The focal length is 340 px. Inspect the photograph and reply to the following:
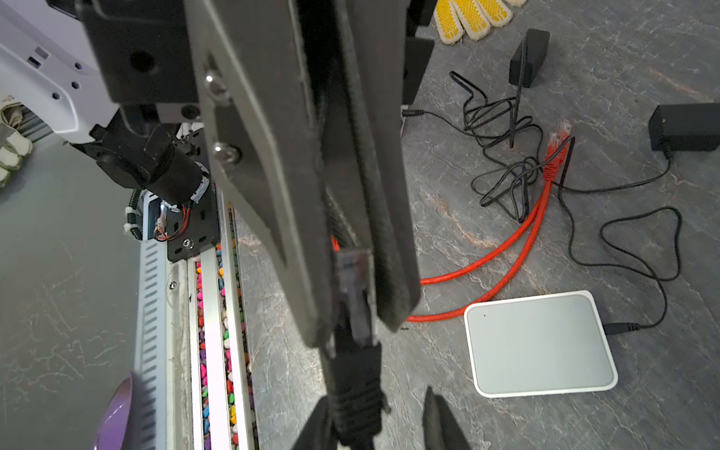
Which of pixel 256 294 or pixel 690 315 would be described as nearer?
pixel 690 315

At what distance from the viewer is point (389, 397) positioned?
309 millimetres

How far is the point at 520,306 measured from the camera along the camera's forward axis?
284 millimetres

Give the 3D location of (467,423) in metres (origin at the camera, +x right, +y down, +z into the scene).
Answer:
(0.091, 0.156, 0.283)

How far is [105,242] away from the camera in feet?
1.678

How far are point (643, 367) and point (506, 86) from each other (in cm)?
30.4

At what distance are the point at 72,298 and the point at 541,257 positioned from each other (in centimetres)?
58.8

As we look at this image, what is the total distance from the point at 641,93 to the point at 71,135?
1.906ft

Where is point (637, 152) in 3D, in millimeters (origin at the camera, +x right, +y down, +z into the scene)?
(275, -68, 322)

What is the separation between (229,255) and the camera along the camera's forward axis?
1.414 ft

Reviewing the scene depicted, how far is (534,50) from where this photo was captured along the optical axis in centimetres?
36.9

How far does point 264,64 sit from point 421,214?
1.033ft

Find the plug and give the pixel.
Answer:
[354,286]

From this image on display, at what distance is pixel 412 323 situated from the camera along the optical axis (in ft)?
1.076

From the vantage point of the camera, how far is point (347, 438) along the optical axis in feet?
0.273

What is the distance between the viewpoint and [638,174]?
0.314m

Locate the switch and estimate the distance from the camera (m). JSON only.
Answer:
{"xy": [540, 344], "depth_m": 0.269}

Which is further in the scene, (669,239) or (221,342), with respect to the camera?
(221,342)

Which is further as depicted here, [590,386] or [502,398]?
[502,398]
